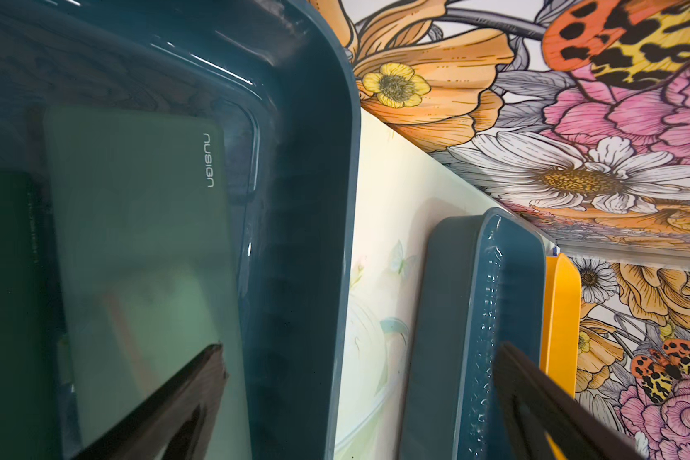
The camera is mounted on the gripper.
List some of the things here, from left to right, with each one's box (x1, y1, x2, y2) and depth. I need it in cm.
1. green notebook: [41, 106, 250, 459], 13.2 cm
2. dark teal plastic tray: [399, 208, 546, 460], 43.4 cm

